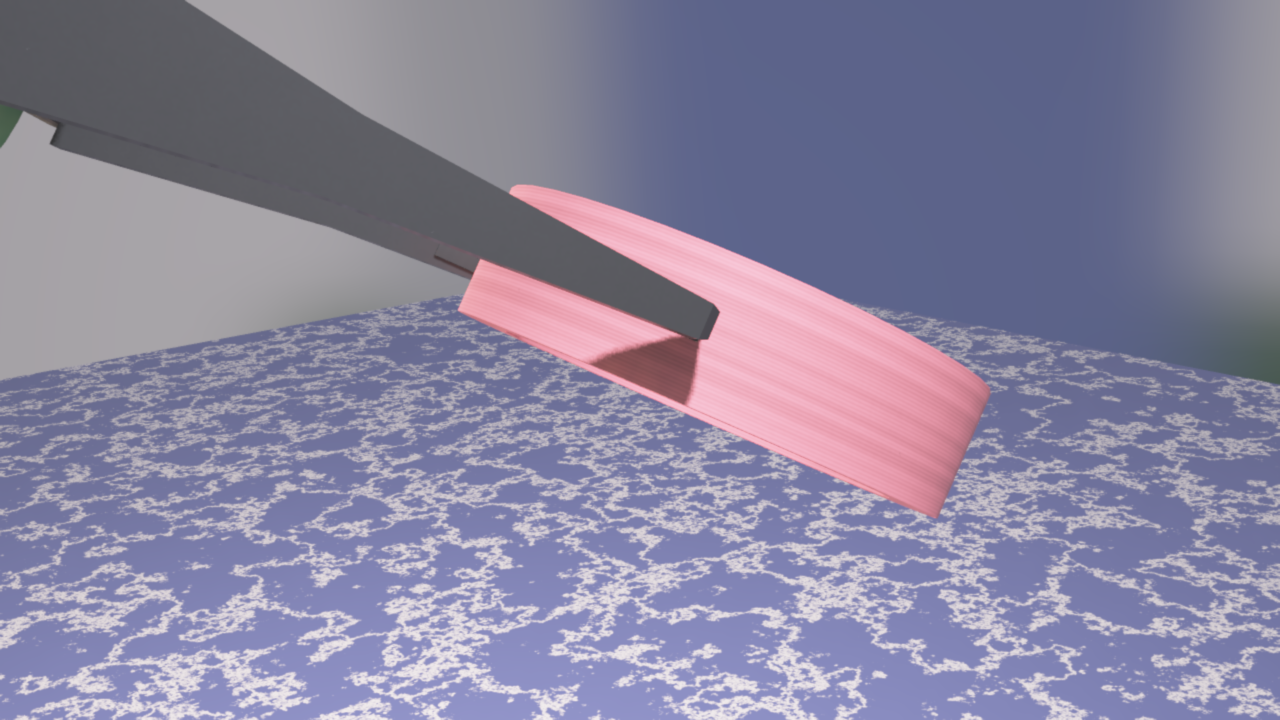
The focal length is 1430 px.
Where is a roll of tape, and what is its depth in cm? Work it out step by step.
Position in the image: (755, 358)
Edges: (696, 417), (762, 265)
Apparent size = sqrt((762 - 696)^2 + (417 - 265)^2) = 166 px
Real size: about 2.5 cm
Distance from the camera = focal length * real size / apparent size = 1430 * 2.5 / 166 = 21.5 cm
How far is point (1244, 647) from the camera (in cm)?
245.5
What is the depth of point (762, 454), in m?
3.57
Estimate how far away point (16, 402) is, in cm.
434.9
